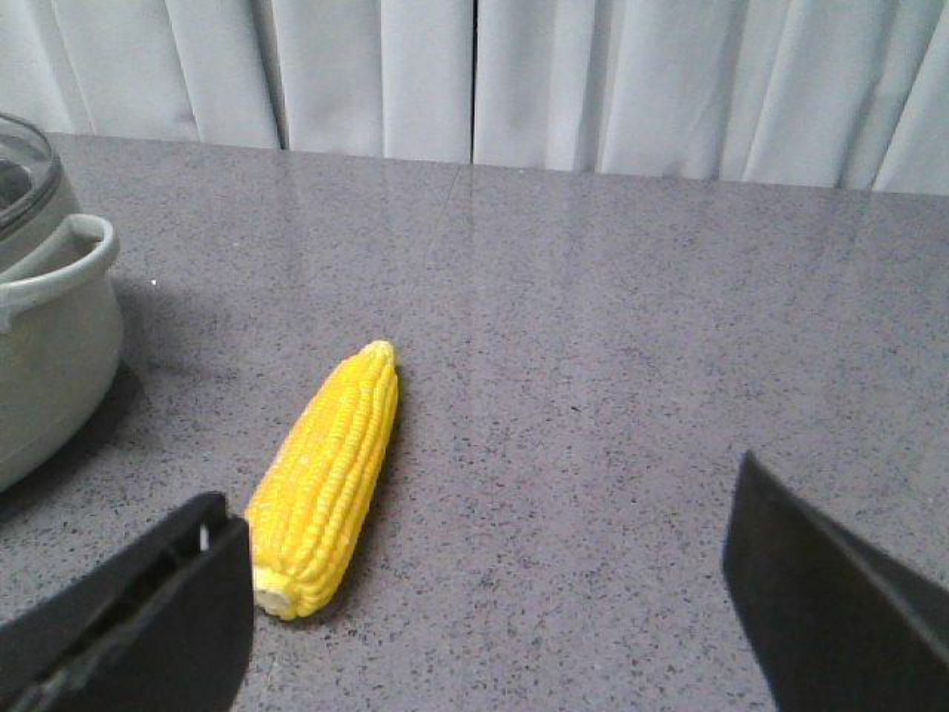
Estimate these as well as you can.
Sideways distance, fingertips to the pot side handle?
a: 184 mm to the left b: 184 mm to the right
a
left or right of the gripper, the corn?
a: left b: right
a
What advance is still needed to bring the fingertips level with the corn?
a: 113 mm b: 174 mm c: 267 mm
b
